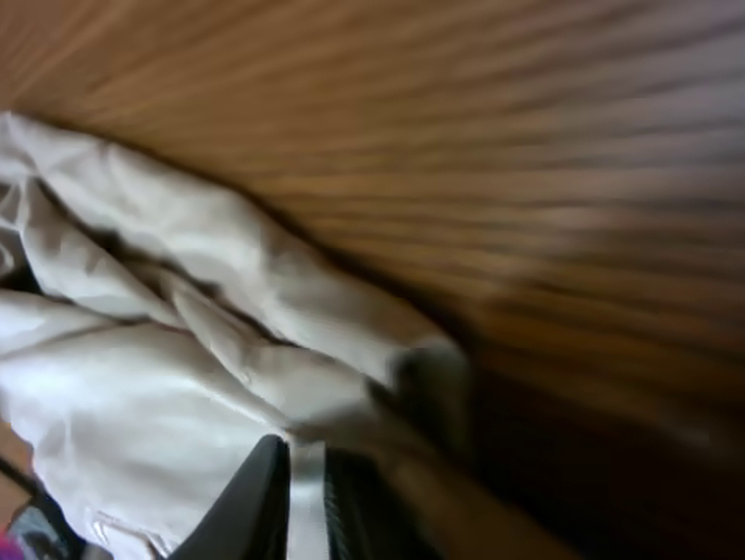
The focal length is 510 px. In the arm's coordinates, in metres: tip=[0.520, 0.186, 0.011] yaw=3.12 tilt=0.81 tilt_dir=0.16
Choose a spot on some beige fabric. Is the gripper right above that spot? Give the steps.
Beige fabric: at (170, 343)
Spot straight below the gripper: (304, 462)
Offset right in the picture: about -0.043 m
Offset up in the picture: about 0.004 m
Picture right, in the arm's axes = (cos(yaw), sin(yaw)) = (cos(3.12), sin(3.12)) = (-1.000, 0.022)
Picture up, in the arm's axes = (-sin(yaw), cos(yaw)) = (-0.022, -1.000)
Move = offset right * picture right + offset up * picture up = -0.043 * (-1.000, 0.022) + 0.004 * (-0.022, -1.000) = (0.043, -0.005) m
New position = tip + move = (0.520, 0.186) + (0.043, -0.005) = (0.563, 0.181) m
Distance to move = sqrt(0.043^2 + (-0.005)^2) = 0.043 m
Lined up (within 0.02 m)? 0.043 >= 0.02, so no
